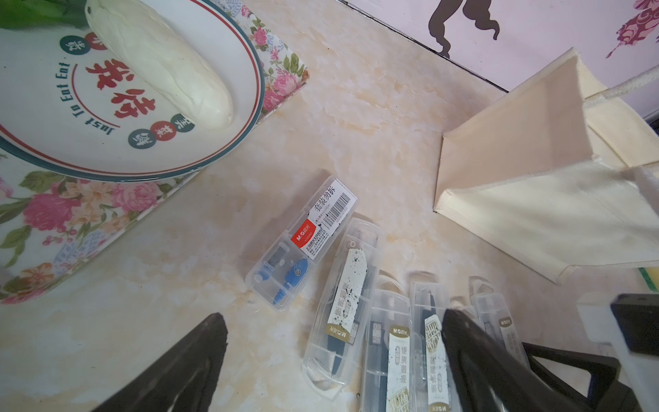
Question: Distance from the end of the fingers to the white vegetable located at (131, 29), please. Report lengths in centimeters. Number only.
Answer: 23.1

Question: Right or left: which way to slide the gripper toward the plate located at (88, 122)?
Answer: left

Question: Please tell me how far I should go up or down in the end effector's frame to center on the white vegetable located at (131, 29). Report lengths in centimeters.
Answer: 11.5 up

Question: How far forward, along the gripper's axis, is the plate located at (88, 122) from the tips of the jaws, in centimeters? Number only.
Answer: 12.0

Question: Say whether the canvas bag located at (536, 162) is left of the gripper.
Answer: No

